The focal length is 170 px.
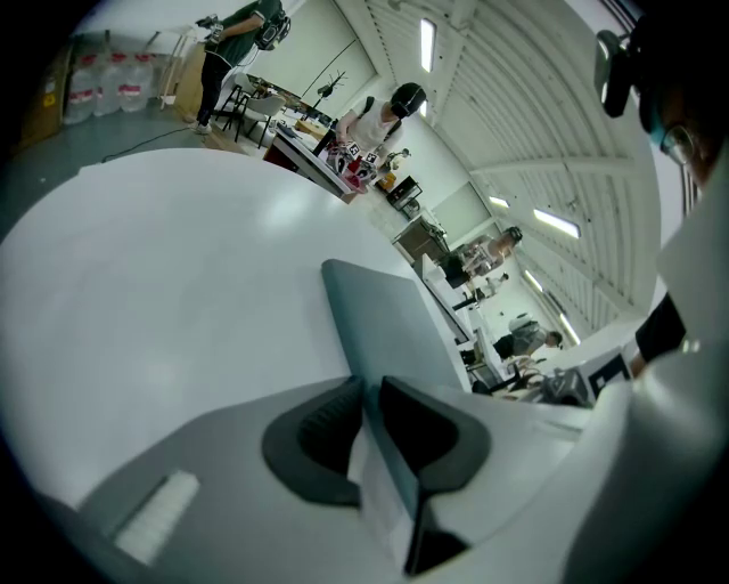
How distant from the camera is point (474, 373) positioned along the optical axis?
1517 mm

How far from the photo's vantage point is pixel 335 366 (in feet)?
0.354

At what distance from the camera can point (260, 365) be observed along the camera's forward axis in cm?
7.7

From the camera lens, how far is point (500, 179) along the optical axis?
3260 millimetres

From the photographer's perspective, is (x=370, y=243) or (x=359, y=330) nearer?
(x=359, y=330)

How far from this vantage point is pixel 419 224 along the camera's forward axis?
9.972ft

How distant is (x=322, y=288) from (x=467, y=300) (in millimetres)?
1238

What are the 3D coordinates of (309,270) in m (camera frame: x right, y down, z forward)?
(-0.050, -0.018, 0.136)

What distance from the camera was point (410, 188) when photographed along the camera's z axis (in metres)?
4.876

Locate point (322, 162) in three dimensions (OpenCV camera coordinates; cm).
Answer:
(-27.3, -75.4, 83.7)

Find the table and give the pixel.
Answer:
[205,262]

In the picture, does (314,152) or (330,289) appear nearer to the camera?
(330,289)

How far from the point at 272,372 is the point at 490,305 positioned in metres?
6.206

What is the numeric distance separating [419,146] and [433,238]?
369.8 cm

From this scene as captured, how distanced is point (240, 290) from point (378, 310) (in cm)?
11.0

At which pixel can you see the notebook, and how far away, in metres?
(381, 318), 0.151 metres

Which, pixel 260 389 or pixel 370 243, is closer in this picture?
pixel 260 389

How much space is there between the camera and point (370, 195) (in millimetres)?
4194

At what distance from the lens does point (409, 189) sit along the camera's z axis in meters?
4.898
